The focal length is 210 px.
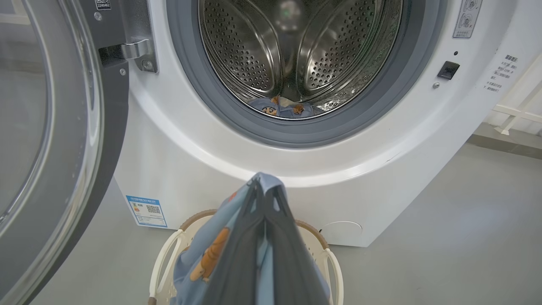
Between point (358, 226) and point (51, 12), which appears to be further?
point (358, 226)

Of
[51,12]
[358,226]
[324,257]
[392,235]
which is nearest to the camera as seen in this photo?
[51,12]

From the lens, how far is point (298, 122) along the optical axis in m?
0.35

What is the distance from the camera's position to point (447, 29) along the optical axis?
24.1 cm

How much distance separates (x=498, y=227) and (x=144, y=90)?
1.14 metres

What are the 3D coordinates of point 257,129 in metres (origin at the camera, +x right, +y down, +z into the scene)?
(-0.018, -0.032, 0.333)

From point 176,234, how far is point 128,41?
0.991 feet

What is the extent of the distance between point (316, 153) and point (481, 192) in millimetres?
972

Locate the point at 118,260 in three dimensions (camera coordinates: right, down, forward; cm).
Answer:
(-32.1, 23.8, 43.5)

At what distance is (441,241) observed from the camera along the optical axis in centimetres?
61.5

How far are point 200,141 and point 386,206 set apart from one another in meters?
0.39

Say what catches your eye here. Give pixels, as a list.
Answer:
- washing machine door (55, 148)
- steel drum (297, 47)
- blue garment (199, 262)

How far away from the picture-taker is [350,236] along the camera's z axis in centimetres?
50.6

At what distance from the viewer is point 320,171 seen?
1.265ft

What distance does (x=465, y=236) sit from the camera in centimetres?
64.8

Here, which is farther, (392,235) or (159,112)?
(392,235)

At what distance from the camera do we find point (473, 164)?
1001 mm

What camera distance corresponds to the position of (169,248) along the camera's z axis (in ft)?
1.11
